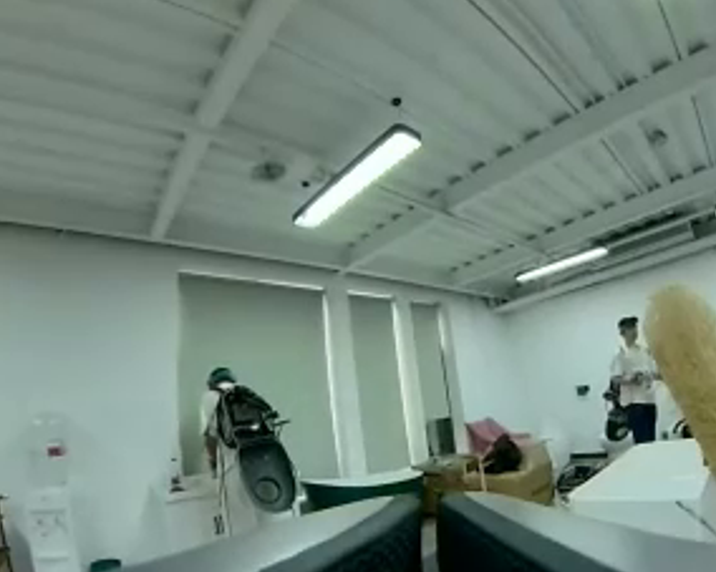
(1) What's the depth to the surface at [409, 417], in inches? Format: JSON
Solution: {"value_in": 170.0}
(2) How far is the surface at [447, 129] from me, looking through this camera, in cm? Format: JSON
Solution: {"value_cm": 228.4}
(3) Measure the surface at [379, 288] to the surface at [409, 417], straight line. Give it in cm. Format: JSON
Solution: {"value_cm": 160.3}
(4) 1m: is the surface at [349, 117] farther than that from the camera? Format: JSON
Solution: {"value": true}
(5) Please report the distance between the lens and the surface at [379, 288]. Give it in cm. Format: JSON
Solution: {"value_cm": 459.9}
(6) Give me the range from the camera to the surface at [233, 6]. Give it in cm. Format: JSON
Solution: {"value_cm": 138.9}
